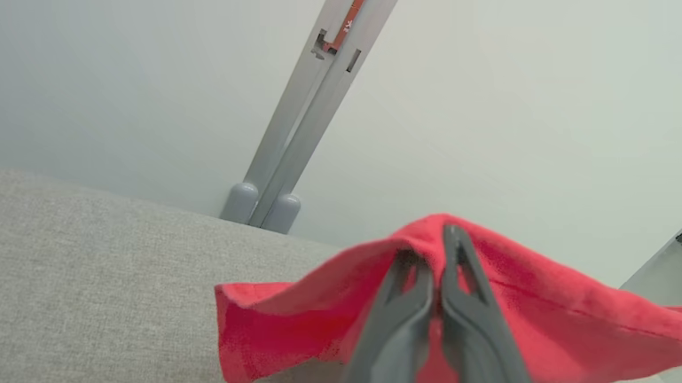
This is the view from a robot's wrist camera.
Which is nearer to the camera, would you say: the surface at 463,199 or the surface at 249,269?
surface at 249,269

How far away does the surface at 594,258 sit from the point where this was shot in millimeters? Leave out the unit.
989

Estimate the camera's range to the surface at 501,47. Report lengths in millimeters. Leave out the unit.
645

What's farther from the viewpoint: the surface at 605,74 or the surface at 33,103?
surface at 605,74

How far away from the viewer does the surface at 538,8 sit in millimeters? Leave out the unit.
617

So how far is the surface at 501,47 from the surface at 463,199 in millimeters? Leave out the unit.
288

